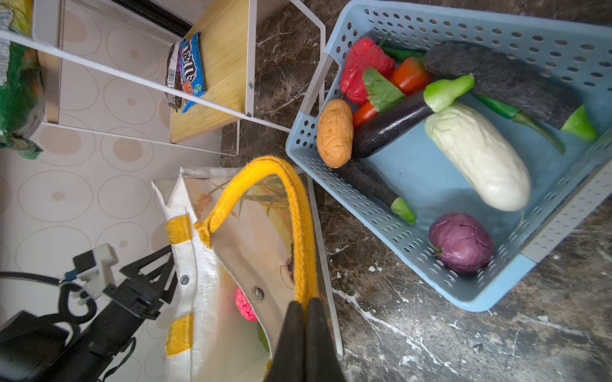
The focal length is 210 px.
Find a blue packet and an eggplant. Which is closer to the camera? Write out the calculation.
Blue packet: at (192, 72), depth ≈ 36.2 cm
Eggplant: at (385, 128), depth ≈ 26.6 cm
Comparison: 26.6 < 36.2
Answer: eggplant
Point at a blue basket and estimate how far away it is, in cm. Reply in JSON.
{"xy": [436, 187], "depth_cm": 27.3}
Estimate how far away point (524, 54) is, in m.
0.19
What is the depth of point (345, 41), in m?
0.30
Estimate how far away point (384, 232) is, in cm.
24.4
